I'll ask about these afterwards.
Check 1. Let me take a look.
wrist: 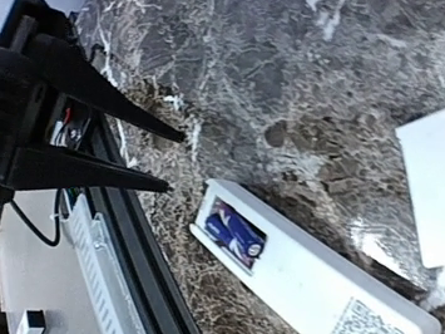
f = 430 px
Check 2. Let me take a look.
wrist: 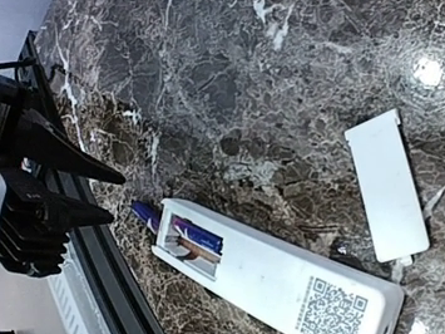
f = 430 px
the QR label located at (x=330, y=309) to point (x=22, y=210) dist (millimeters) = 128
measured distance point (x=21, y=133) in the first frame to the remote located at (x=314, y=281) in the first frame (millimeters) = 145
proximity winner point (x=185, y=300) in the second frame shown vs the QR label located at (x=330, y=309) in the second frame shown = QR label located at (x=330, y=309) in the second frame shown
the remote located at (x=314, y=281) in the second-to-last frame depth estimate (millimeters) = 174
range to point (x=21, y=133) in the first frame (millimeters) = 183
